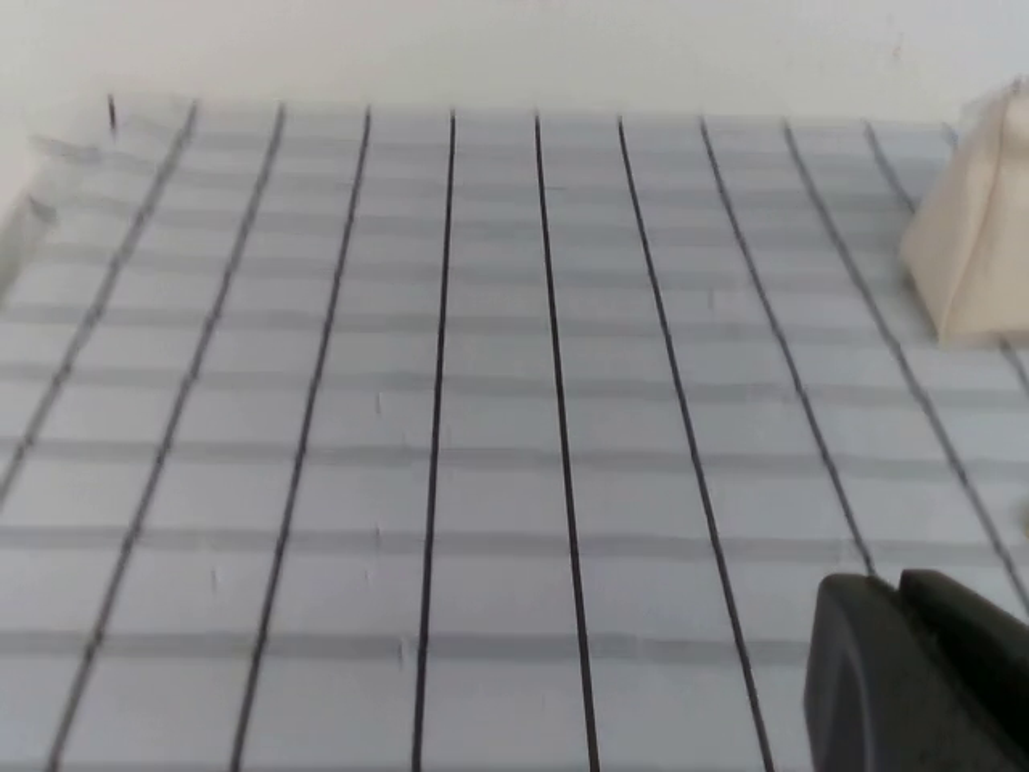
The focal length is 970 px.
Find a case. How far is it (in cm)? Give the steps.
Pixel: (979, 225)
Opposite edges: (963, 132), (963, 346)
Apparent size = 346 − 132 = 214 px
Real size ≈ 9.2 cm
Distance = focal length × real size / apparent size = 970 × 9.2 / 214 = 41.7 cm
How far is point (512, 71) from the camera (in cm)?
57.4
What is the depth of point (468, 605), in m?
0.310
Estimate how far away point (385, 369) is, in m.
0.401
